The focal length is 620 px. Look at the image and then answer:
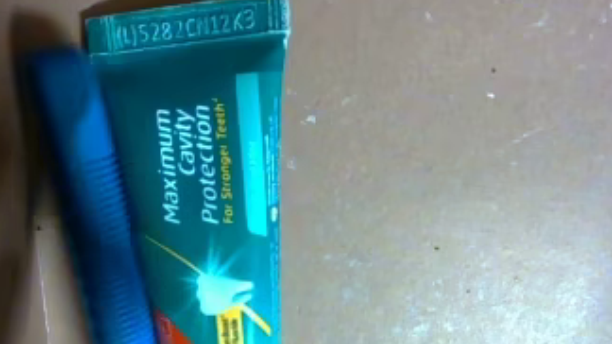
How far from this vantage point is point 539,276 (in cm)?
13.8

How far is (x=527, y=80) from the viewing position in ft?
0.412

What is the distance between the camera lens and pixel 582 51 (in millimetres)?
126

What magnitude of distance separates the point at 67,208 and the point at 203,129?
0.101 feet

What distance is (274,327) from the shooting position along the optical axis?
115mm

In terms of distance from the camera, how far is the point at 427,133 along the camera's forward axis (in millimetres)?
125

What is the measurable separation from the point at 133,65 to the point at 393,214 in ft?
0.194

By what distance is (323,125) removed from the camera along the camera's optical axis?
12.1 cm

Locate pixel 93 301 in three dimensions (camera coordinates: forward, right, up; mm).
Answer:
(112, -41, -25)

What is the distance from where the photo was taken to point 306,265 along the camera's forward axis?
128 mm

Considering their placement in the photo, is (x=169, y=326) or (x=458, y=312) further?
(x=458, y=312)

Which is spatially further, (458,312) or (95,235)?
(458,312)

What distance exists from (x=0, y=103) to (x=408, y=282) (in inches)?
3.50

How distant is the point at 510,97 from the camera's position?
0.126 m

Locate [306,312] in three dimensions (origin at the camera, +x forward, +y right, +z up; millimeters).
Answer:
(131, 0, -30)

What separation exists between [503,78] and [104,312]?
87mm

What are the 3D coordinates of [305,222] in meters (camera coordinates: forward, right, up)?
(0.126, -0.001, -0.010)

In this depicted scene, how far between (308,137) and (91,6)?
0.047 metres

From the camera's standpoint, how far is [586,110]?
0.129m

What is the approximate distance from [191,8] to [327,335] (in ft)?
0.240
